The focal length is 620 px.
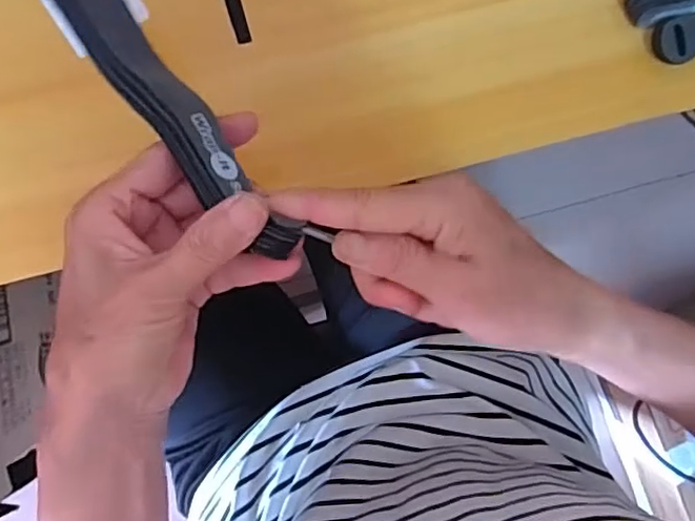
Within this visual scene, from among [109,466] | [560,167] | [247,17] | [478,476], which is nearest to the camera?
[109,466]

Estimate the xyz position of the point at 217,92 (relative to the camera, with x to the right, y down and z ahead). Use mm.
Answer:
(-78, -102, 378)

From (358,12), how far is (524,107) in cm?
12.4

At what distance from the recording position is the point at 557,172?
3.240 feet

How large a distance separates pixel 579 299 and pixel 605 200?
2.720 feet

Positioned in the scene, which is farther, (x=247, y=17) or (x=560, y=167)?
(x=560, y=167)

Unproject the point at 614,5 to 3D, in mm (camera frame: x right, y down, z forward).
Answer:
(174, -166, 392)

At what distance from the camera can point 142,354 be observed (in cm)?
23.6

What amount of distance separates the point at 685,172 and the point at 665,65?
2.063ft

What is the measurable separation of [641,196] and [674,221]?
63mm

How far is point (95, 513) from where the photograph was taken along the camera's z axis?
10.61 inches

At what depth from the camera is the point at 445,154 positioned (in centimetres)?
39.1

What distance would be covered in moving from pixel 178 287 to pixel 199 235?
21 mm

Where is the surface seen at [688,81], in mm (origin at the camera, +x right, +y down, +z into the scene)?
(224, -118, 395)

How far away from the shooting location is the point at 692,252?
971 millimetres

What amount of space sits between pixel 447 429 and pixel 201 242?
249 millimetres

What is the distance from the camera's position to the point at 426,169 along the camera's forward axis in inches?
15.28

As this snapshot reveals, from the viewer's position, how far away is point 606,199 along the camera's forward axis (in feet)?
3.276

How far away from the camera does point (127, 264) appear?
245 mm

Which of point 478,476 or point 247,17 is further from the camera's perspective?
point 247,17

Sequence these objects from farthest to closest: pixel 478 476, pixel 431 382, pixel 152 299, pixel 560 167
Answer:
pixel 560 167, pixel 431 382, pixel 478 476, pixel 152 299

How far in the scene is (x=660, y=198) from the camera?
968 millimetres

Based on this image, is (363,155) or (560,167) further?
(560,167)
